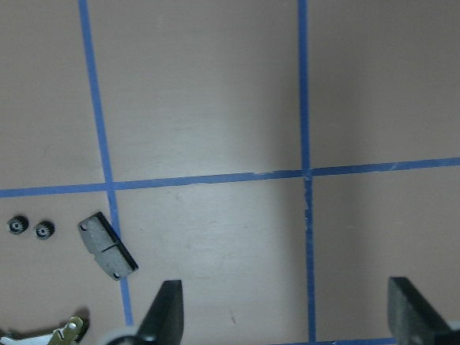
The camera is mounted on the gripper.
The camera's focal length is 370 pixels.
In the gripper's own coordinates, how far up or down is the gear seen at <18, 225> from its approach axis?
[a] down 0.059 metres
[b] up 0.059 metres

[a] down 0.059 metres

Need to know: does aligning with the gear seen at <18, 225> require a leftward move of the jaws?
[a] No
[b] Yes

[b] Yes

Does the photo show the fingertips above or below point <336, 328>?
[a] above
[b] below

[a] above

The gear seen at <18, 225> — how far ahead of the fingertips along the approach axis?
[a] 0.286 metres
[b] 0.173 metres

[a] 0.286 metres

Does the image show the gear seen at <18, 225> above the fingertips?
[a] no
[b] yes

[b] yes

